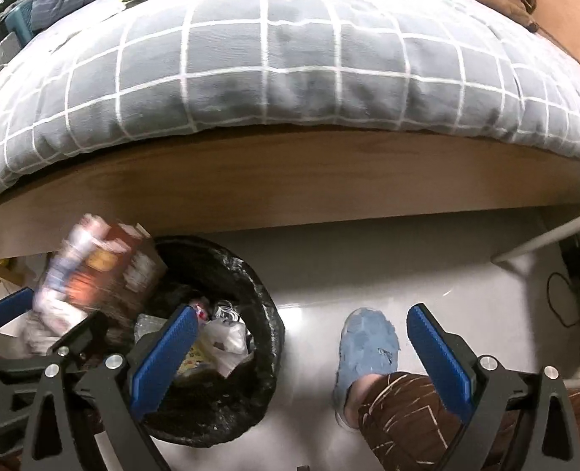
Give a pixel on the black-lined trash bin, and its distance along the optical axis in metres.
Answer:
(231, 340), 0.400 metres

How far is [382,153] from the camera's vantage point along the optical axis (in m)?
0.222

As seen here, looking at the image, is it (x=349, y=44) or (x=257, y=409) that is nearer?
(x=349, y=44)

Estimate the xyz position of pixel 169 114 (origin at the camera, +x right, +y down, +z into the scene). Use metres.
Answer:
(-0.077, -0.076, 0.139)

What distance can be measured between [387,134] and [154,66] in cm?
18.6

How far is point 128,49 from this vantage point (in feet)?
0.372

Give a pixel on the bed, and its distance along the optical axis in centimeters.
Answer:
[298, 87], 14.2 centimeters

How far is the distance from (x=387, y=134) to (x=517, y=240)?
77.0 centimetres

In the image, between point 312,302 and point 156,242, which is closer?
point 156,242

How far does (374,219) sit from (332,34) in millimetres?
534

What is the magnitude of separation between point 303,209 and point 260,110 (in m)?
0.172

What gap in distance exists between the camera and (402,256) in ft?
1.912

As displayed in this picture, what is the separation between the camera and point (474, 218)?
62.6 cm

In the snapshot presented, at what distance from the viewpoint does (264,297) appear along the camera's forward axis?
298 millimetres

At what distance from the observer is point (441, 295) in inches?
21.47

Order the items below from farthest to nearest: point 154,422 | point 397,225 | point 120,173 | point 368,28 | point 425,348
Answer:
1. point 397,225
2. point 154,422
3. point 120,173
4. point 368,28
5. point 425,348

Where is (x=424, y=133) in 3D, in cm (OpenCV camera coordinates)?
(12.0, -9.2, 19.8)

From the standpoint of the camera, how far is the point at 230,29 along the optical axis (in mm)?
119

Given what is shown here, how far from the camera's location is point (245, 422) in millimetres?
238
